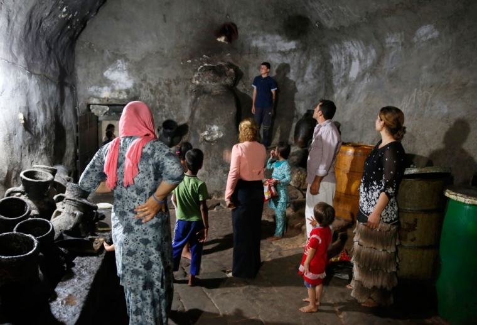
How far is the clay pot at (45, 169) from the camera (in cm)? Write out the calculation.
Opposite edges: (33, 165), (56, 173)
Physical size ≈ 33.2 cm
Size in pixels = √((56 - 33)² + (173 - 165)²) = 24 px
Focal length ≈ 350 px
Distance from the camera = focal length × physical size / size in pixels = 350 × 33.2 / 24 = 484.2 cm
